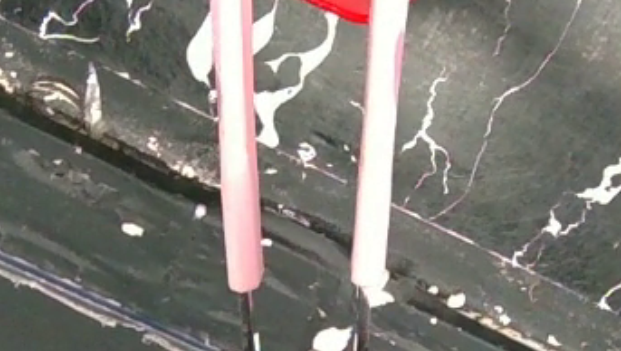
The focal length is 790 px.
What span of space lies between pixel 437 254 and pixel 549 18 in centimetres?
9.6

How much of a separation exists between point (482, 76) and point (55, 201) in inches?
6.47

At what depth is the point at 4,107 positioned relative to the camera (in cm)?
29.0

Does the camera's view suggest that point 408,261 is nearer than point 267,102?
No

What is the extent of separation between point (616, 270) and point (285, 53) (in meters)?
0.140

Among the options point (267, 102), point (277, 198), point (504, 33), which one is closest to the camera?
point (504, 33)

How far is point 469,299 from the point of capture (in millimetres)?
300

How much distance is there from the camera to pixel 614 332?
0.299m

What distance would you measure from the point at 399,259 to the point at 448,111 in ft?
0.214

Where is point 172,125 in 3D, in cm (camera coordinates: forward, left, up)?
(28.8, 4.9, 1.7)

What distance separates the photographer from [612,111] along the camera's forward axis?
0.818ft

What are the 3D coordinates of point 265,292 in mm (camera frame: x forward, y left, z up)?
(307, 18, -46)

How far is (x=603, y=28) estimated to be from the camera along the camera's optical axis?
0.781 ft

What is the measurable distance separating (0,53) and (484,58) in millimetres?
168

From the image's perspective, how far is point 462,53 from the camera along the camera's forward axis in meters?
0.248

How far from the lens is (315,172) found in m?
0.277

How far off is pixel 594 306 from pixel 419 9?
0.133 m

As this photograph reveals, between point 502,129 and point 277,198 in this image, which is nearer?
point 502,129

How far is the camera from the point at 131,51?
26.4 cm

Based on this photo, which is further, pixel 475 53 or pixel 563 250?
pixel 563 250

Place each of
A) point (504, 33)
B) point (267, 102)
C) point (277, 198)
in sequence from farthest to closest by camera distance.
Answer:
point (277, 198) → point (267, 102) → point (504, 33)

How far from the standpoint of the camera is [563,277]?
28.1 centimetres

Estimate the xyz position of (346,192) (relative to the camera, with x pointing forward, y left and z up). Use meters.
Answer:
(0.280, -0.013, -0.007)
